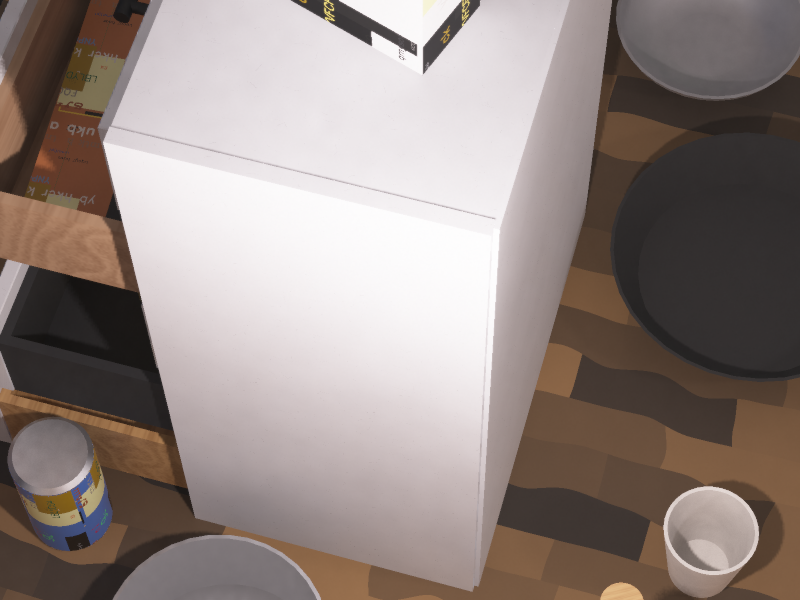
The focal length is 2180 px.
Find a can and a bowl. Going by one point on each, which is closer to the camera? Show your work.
Can: at (60, 483), depth ≈ 164.9 cm
Bowl: at (711, 43), depth ≈ 197.5 cm
Compare the depths: 164.9 < 197.5
Answer: can
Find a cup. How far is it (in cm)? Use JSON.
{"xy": [708, 539], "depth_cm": 174.5}
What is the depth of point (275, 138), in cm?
126.5
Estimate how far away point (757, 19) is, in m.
1.982
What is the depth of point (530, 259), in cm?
147.6
